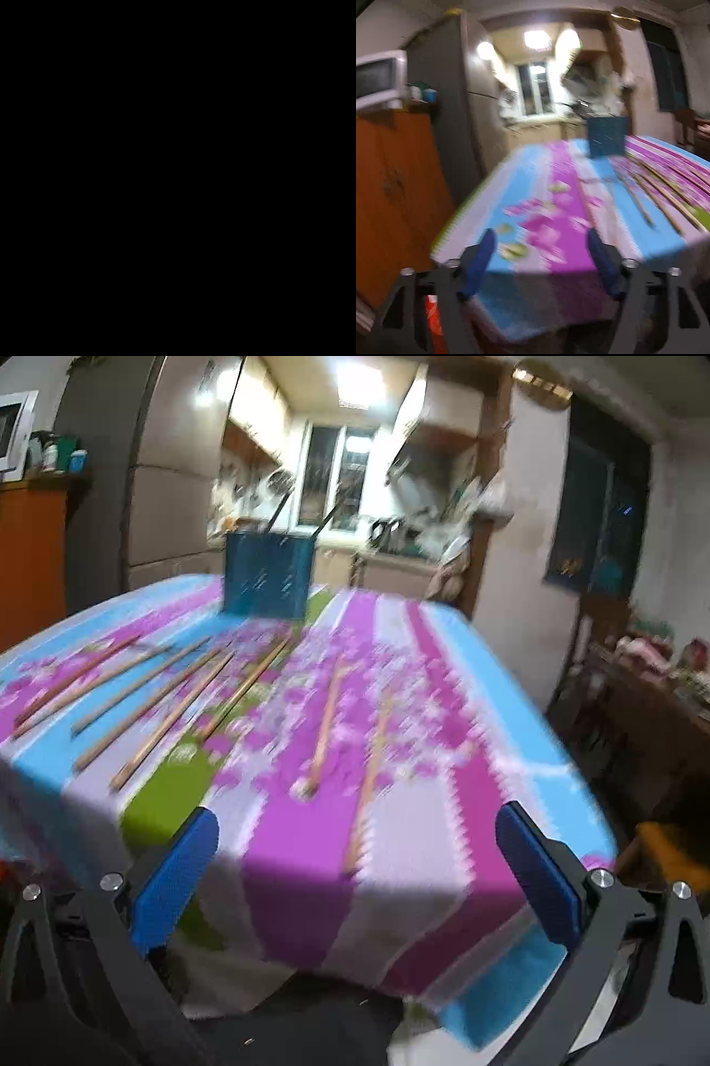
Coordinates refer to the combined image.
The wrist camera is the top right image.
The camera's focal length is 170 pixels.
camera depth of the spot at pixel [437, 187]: 34 in.
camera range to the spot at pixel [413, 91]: 25 in.
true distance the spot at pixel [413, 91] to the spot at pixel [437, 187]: 23 in.
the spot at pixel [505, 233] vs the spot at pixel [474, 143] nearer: The spot at pixel [505, 233].
